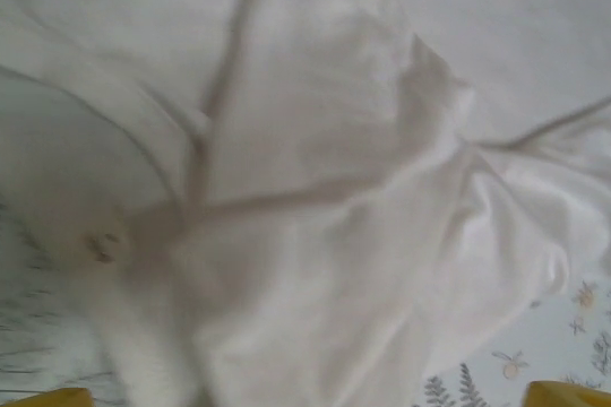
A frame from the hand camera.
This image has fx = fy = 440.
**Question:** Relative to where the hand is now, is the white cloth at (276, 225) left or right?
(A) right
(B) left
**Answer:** B

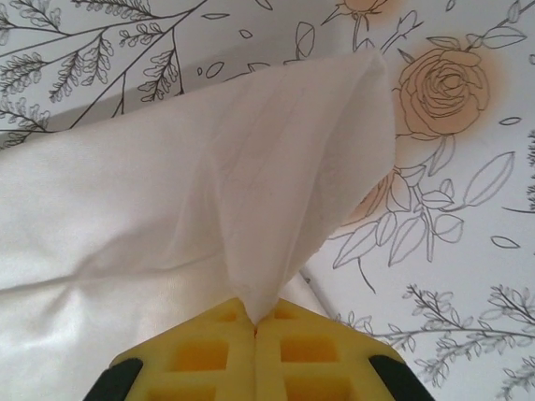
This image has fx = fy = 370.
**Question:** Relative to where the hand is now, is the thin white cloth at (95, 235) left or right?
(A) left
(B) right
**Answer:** A

